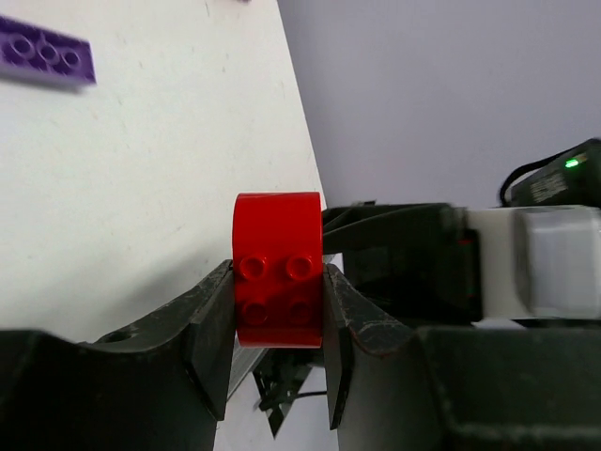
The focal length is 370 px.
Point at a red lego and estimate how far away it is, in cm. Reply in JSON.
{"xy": [277, 258], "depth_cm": 13.2}
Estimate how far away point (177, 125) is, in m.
0.381
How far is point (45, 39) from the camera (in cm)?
25.2
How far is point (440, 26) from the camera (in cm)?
54.6
